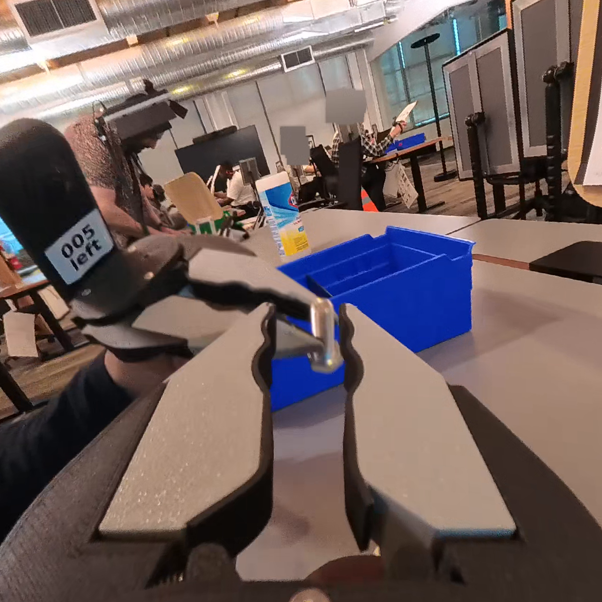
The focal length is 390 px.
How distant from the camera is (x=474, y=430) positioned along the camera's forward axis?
0.08 meters

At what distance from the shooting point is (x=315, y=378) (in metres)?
0.41

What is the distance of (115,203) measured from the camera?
1901mm

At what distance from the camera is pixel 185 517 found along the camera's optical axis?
61mm

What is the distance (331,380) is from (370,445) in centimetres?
35.1

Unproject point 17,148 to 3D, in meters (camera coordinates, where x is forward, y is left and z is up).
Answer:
(0.190, 0.128, 0.067)

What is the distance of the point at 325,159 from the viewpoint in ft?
15.76

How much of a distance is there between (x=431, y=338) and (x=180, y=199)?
1.83 m

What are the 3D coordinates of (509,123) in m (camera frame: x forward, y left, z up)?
(1.011, -0.516, 0.424)

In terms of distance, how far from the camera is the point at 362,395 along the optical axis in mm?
89

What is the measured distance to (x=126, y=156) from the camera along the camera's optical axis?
71.07 inches

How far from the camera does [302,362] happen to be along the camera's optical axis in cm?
39.9

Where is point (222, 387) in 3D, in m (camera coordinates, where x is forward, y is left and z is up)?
(0.092, 0.018, -0.021)

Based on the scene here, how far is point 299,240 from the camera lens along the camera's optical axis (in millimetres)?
1033

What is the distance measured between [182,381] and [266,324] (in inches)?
1.32
